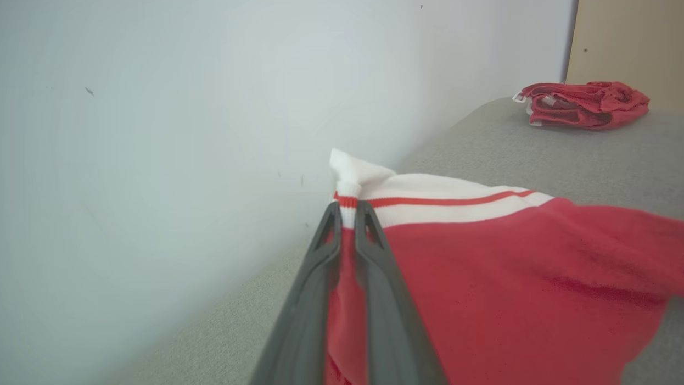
Q1. Tell which is farther away: point (584, 194) or point (489, 37).
A1. Point (489, 37).

Q2. Kindly provide the distance between point (440, 79) and point (489, 37).
A2. 9.1 inches.

Q3. camera to point (197, 194) distance pls
A3. 16.1 inches.

Q4. How far does point (571, 30) lie from the point of view of this shot?
A4. 41.3 inches.

